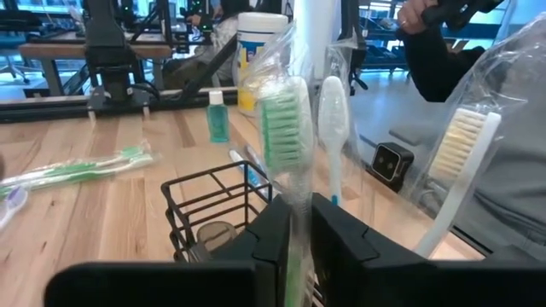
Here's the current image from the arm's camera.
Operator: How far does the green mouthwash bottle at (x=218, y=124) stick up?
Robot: 8.5 cm
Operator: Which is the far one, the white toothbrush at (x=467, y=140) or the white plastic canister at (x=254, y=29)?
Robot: the white plastic canister
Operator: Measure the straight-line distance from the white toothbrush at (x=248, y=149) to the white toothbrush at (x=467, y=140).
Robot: 38.3 cm
